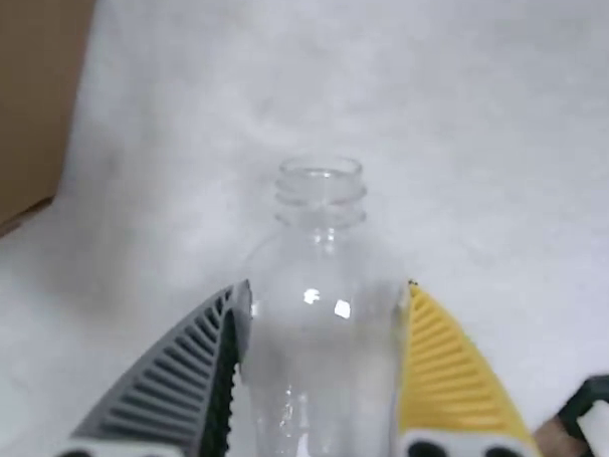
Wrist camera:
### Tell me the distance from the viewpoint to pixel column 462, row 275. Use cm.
~12.6 centimetres

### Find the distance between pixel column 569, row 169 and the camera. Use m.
~0.114 metres

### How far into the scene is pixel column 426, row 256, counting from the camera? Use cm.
~12.4 centimetres

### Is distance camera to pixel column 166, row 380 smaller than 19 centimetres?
Yes

